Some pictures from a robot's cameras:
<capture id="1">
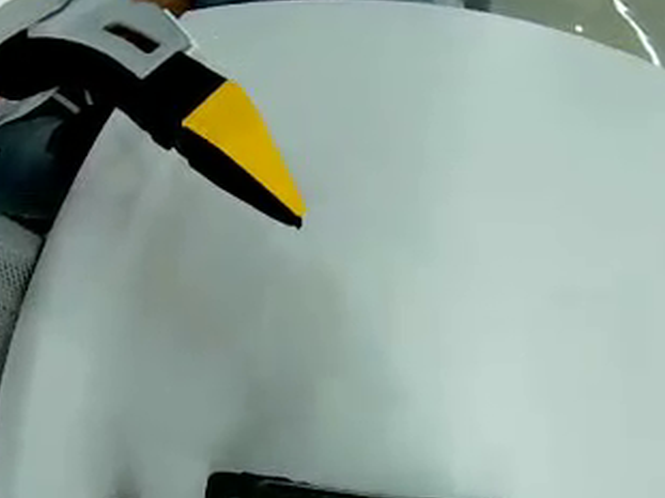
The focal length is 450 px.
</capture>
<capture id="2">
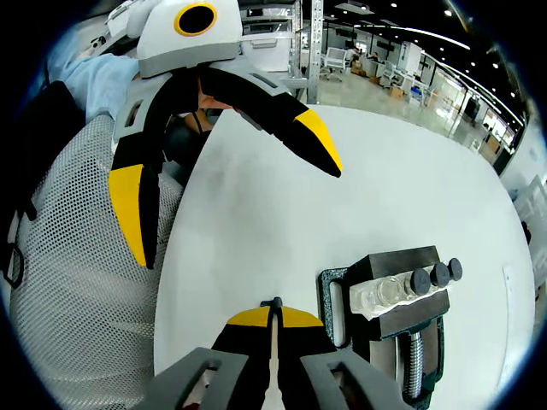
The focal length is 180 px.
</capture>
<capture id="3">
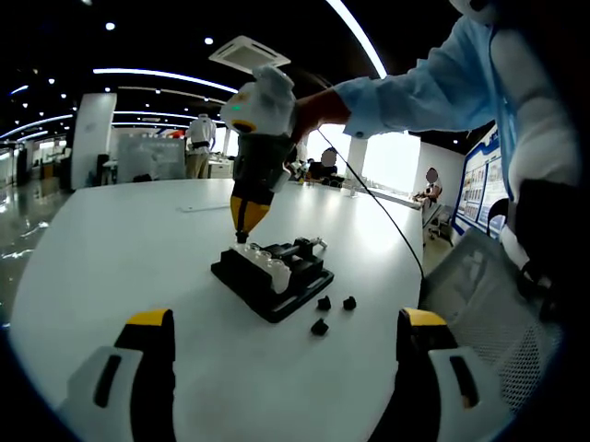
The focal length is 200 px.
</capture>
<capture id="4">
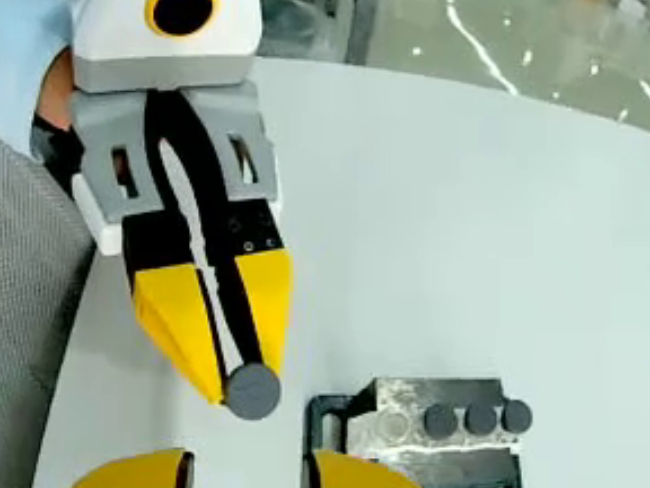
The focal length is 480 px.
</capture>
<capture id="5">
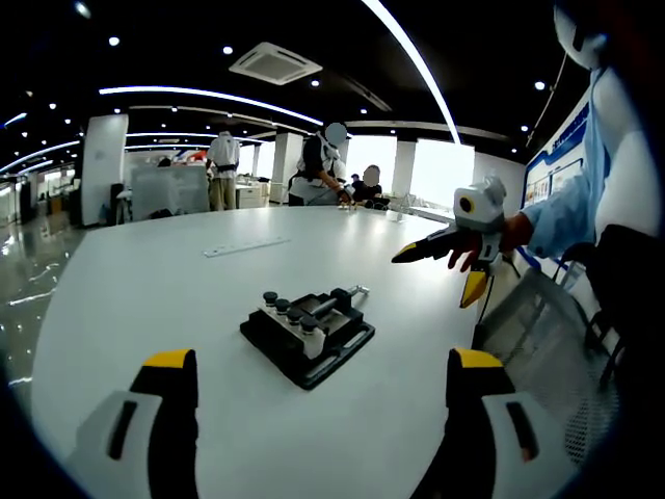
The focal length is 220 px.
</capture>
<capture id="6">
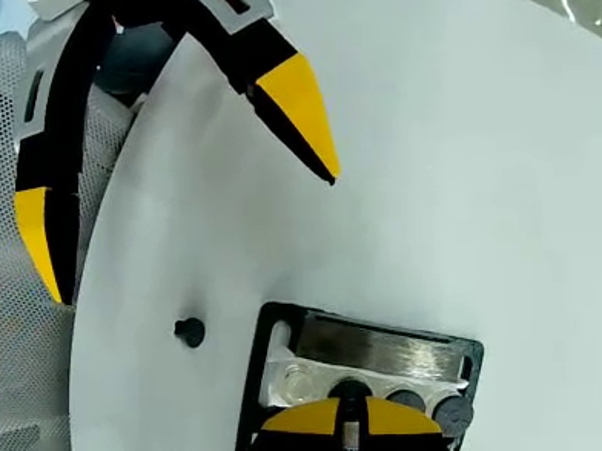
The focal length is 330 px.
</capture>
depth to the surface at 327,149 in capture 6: 114 mm
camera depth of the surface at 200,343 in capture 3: 150 mm
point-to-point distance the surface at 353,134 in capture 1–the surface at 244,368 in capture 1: 150 mm
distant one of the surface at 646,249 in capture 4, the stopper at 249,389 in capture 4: the surface at 646,249 in capture 4
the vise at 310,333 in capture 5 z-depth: 223 mm
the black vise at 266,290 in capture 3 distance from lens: 212 mm
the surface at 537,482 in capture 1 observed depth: 162 mm
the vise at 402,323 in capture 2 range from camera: 84 mm
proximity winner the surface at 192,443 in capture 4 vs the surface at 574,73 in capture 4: the surface at 192,443 in capture 4
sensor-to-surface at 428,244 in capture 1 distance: 224 mm
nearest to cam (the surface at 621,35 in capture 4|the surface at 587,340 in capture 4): the surface at 587,340 in capture 4
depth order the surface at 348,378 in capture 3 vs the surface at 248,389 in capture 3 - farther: the surface at 348,378 in capture 3
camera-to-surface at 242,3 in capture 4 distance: 160 mm
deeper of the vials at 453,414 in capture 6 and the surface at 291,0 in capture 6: the surface at 291,0 in capture 6
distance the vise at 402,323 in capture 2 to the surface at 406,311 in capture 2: 9 mm
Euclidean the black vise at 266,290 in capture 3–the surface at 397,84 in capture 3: 327 mm
